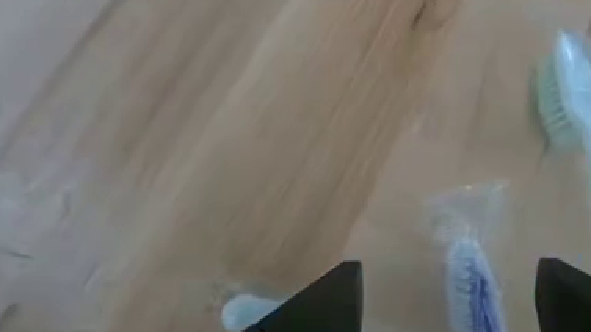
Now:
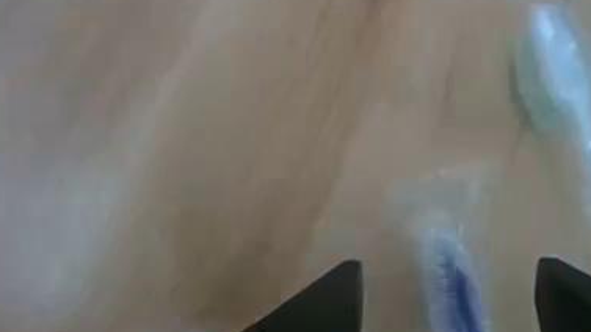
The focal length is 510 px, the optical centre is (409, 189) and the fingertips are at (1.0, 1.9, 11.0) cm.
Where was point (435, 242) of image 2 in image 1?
[459, 248]
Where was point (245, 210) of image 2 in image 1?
[291, 209]
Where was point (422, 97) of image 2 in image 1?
[454, 118]
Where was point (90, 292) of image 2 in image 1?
[151, 267]
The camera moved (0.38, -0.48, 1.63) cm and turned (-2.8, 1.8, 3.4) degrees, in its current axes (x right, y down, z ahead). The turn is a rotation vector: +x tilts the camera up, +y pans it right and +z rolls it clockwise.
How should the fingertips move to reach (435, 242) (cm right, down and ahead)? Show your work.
Same point in image 1: (459, 248)
Lens distortion: small
Corrected for the turn = (459, 248) rotated by (2.8, -1.8, -3.4) degrees = (445, 220)
Disparity in y = 220 - 242 = -22 px
Pixels from centre = 220 - 189 = 31 px
Depth = (focal length * move down - pixels from centre * move ahead) / disparity = (510 * (-0.48) - 31 * 1.63) / (-22) = (-244.8 - 50.53) / (-22) = -295.33 / (-22) = 13.4 cm
Right of the camera = (x - centre x) * depth / focal length = (435 - 409) * 13.4 / 510 = 0.7 cm
Down from the camera = (y - centre y) * depth / focal length = (242 - 189) * 13.4 / 510 = 1.4 cm
Offset = (right, down, depth) - fingertips = (0.7, 1.4, 13.4) - (1.0, 1.9, 11.0) = (-0.3, -0.5, 2.4) cm
Between the fingers? no
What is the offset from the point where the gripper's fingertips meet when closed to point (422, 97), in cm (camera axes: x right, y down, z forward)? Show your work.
Same point in image 1: (454, 118)
Lens distortion: small
Corrected for the turn = (454, 118) rotated by (2.8, -1.8, -3.4) degrees = (433, 91)
Disparity in x = 433 - 422 = 11 px
Pixels from centre = 433 - 409 = 24 px
Depth = (focal length * move right - pixels from centre * move ahead) / disparity = (510 * 0.38 - 24 * 1.63) / 11 = (193.8 - 39.12) / 11 = 154.68 / 11 = 14.1 cm
Right of the camera = (x - centre x) * depth / focal length = (422 - 409) * 14.1 / 510 = 0.4 cm
Down from the camera = (y - centre y) * depth / focal length = (97 - 189) * 14.1 / 510 = -2.5 cm
Offset = (right, down, depth) - fingertips = (0.4, -2.5, 14.1) - (1.0, 1.9, 11.0) = (-0.6, -4.4, 3.1) cm
Between the fingers? no
